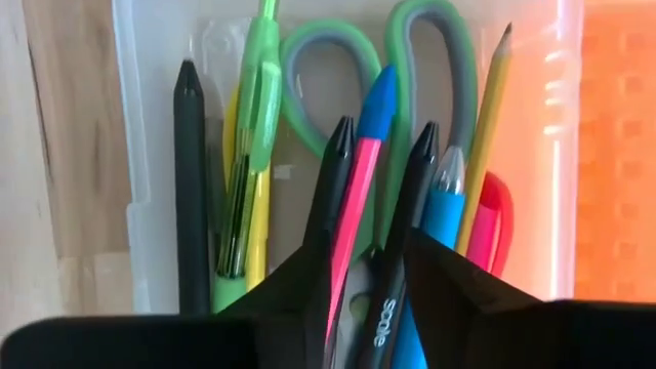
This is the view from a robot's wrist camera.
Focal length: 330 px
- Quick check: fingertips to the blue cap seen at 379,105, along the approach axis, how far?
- That'd be 1.7 centimetres.
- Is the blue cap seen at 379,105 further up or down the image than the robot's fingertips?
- The blue cap seen at 379,105 is further up in the image.
